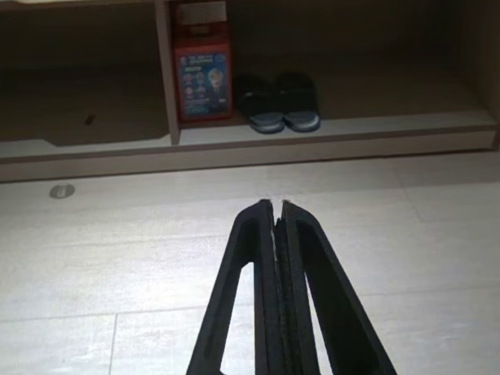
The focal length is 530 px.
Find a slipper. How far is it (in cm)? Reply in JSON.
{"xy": [257, 98], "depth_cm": 135.1}
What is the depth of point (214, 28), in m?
1.295
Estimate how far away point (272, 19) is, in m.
1.563
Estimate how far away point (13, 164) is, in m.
1.267
